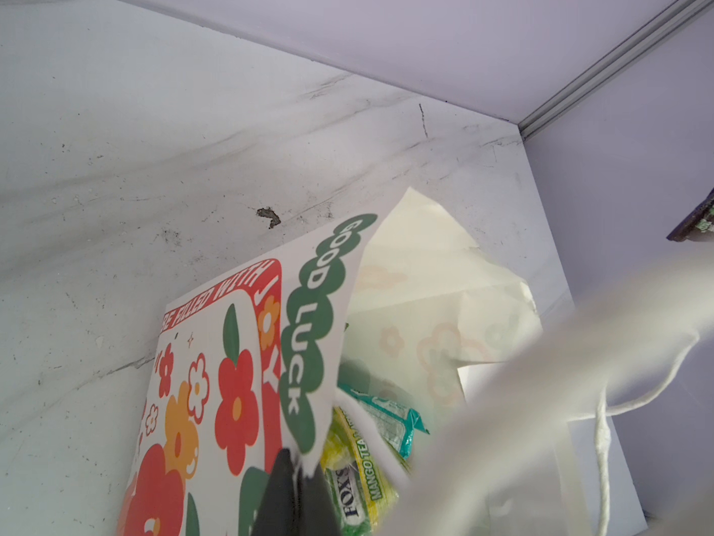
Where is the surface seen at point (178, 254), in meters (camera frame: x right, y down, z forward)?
(-0.196, -0.014, 0.348)

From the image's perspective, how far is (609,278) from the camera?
73.2cm

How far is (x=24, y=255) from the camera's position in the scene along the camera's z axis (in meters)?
0.271

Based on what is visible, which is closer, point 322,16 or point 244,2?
point 244,2

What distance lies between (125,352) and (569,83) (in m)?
0.897

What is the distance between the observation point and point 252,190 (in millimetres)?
422

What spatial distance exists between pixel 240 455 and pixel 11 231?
339mm

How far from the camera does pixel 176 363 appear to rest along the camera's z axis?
0.196 m

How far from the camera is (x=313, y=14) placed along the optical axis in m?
0.515

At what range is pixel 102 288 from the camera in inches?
11.75

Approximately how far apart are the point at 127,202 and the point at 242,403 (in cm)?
32.1

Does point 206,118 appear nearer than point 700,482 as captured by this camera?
Yes

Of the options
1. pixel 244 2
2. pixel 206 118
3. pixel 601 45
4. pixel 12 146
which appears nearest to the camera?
pixel 12 146

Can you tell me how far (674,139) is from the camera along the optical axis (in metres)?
0.667

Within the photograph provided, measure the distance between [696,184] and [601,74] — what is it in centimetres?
24.7

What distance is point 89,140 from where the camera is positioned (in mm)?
333

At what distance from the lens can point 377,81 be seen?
0.618m

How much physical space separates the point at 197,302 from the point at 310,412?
6.05 inches

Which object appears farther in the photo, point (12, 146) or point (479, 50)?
point (479, 50)

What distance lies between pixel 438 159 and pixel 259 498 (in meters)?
0.614

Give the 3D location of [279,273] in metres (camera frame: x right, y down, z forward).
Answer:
(-0.031, 0.002, 0.130)

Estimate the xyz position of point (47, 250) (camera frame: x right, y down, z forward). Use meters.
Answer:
(-0.296, -0.016, 0.282)

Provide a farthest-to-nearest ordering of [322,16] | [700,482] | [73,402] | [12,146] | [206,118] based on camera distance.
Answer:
1. [700,482]
2. [322,16]
3. [206,118]
4. [12,146]
5. [73,402]
